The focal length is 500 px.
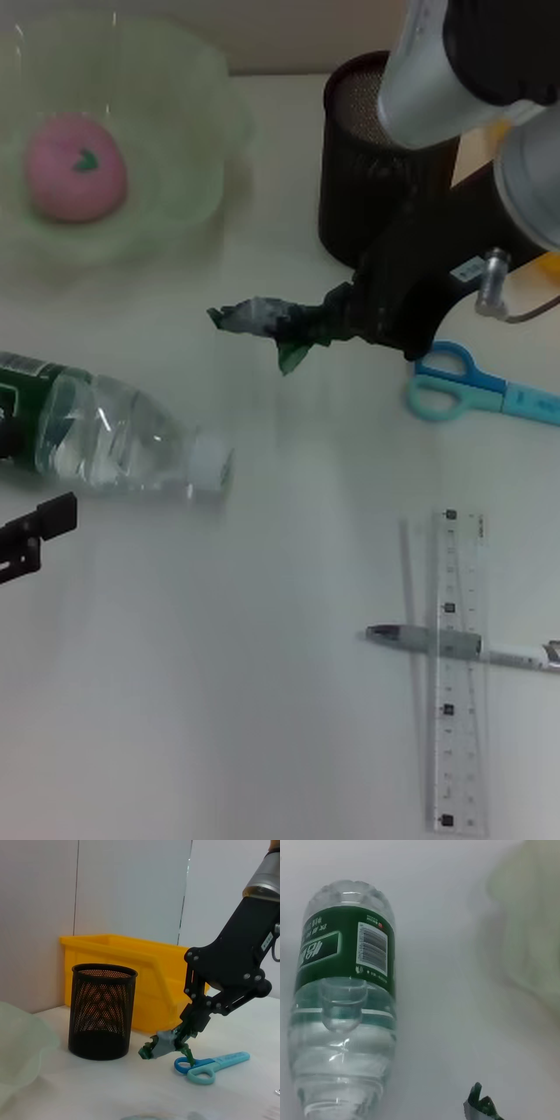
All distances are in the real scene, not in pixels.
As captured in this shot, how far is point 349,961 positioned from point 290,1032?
0.163 ft

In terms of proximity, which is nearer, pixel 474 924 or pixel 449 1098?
pixel 449 1098

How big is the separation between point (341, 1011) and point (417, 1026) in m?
0.077

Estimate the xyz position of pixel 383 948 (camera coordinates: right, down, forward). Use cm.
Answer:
(-2.1, -1.8, 29.1)

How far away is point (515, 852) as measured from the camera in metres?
0.349

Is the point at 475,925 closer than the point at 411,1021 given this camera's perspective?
No

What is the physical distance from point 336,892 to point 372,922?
0.031 meters

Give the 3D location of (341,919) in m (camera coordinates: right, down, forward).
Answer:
(-0.045, -0.035, 0.289)

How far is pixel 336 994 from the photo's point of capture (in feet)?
0.859

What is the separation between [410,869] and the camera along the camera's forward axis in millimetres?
412

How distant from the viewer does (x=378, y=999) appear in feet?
0.888

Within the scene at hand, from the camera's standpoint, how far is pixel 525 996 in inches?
13.66

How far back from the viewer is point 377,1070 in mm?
256

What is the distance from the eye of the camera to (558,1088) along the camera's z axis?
307mm

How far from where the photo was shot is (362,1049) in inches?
9.98

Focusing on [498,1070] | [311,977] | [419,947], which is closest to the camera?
[311,977]

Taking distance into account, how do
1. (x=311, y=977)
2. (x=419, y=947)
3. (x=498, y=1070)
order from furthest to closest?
(x=419, y=947) → (x=498, y=1070) → (x=311, y=977)

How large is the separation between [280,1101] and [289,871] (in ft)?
0.635

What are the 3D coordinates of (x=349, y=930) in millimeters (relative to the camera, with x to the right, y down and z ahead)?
(-40, -29, 285)

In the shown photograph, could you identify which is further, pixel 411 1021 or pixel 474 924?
pixel 474 924

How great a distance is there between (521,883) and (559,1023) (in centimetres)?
9.8

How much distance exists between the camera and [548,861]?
14.73 inches

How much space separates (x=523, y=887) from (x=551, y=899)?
0.142ft
